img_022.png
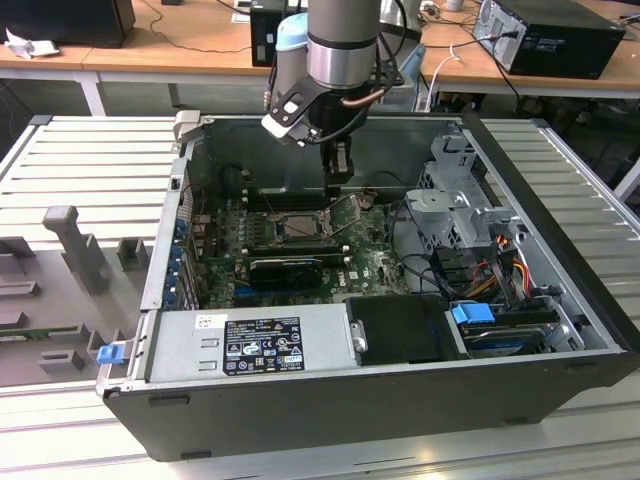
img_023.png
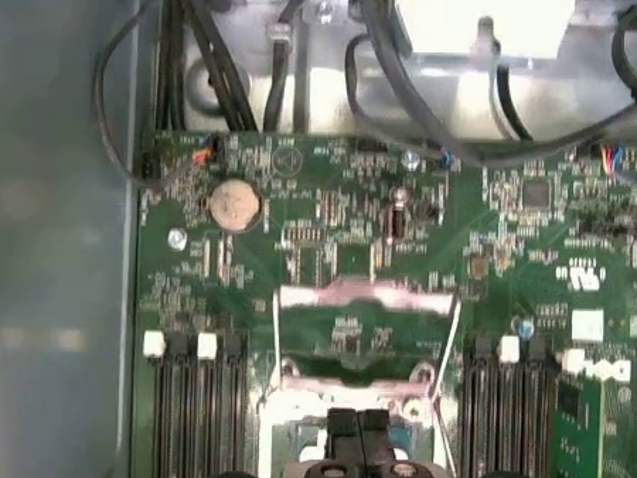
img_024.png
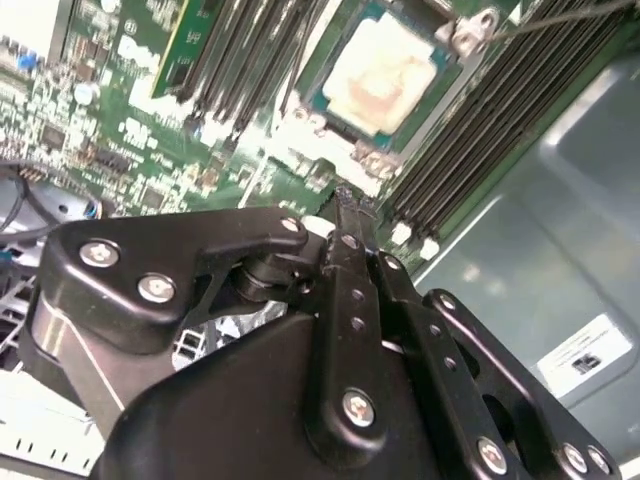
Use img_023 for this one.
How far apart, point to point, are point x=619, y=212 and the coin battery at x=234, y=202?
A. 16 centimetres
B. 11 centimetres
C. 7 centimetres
A
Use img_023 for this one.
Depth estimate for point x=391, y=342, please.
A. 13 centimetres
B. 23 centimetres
B
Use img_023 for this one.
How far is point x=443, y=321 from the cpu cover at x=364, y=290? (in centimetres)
3 centimetres.
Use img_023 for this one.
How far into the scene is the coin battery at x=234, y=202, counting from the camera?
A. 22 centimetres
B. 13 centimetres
A
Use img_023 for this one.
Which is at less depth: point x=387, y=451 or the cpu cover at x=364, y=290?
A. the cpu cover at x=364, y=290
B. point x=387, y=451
B
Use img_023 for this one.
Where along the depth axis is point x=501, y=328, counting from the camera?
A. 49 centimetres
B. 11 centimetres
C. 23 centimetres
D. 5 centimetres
C
